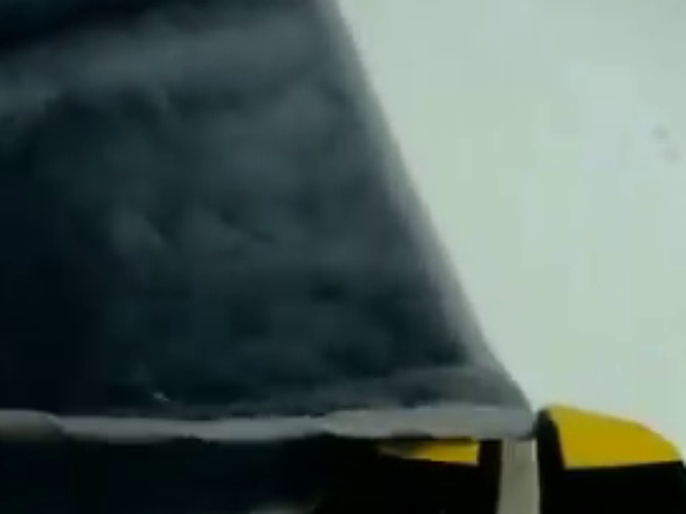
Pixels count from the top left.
Looking through the camera, the surface at (79, 167) is about 12.1 centimetres away.
For the surface at (248, 6) versus the surface at (94, 291), closer to the camera is the surface at (94, 291).
As the crow flies, the surface at (283, 215) to the surface at (248, 6) is 9.1 centimetres.
